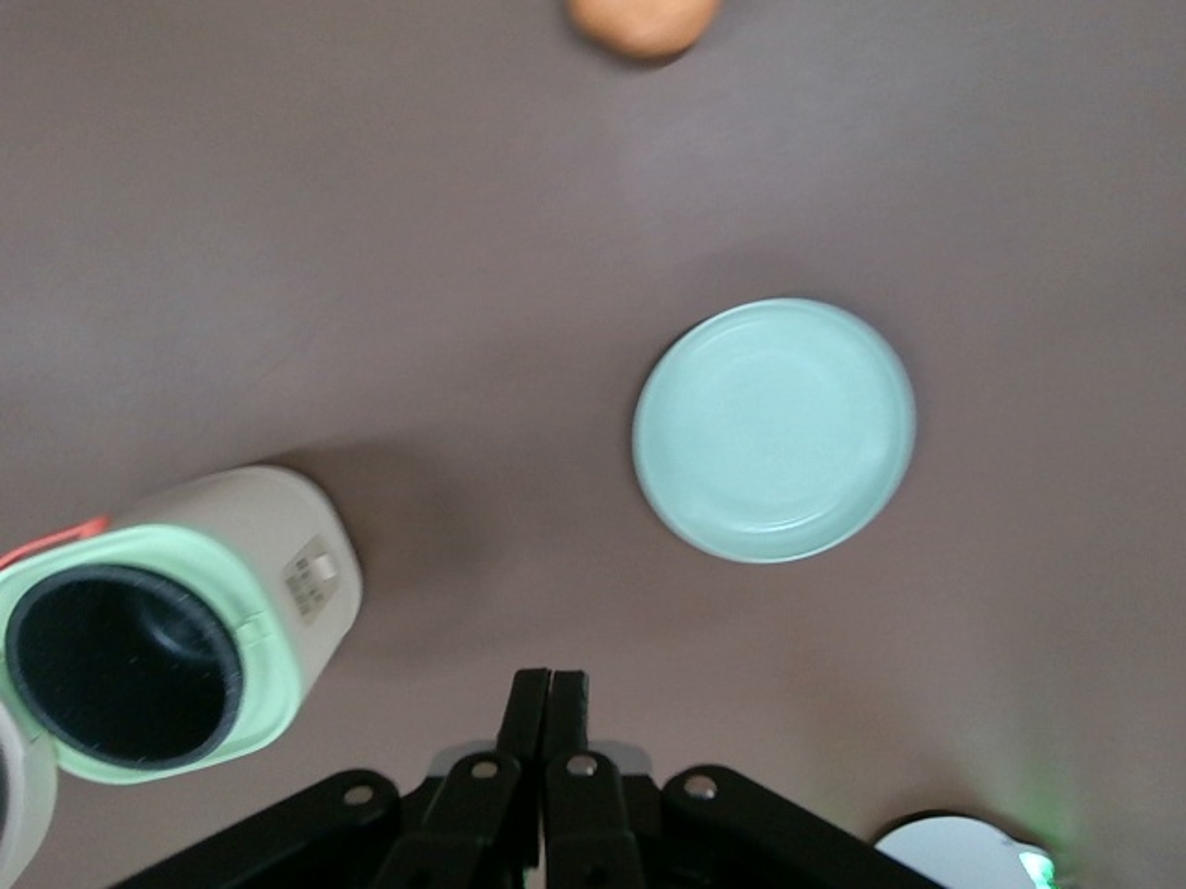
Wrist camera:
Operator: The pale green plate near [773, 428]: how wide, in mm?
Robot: 208 mm
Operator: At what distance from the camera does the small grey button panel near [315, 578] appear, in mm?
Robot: 495 mm
